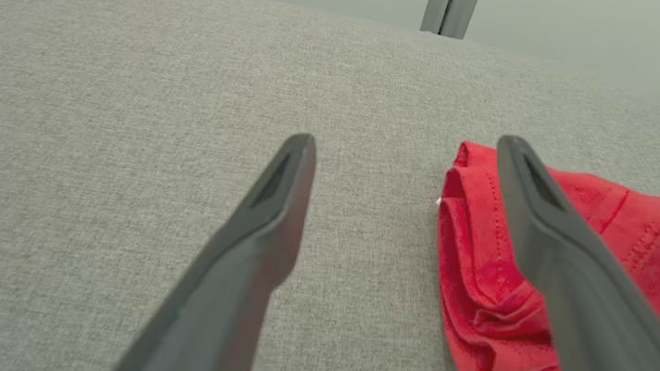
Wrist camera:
### Give the 3D distance separating the surface at (122,320) and the surface at (234,299). No need to be exact.
129 mm

### Along the viewing direction, how far away is the surface at (544,344)? No need to be exact.
166 mm

### Measure the surface at (92,256) to the surface at (165,124), straight line. No need to be exact.
82 mm

### Which has the larger depth value, the surface at (92,256) or the surface at (234,299)?
The surface at (92,256)

### distance from camera to the surface at (5,324)? No need to be exact.
176 mm

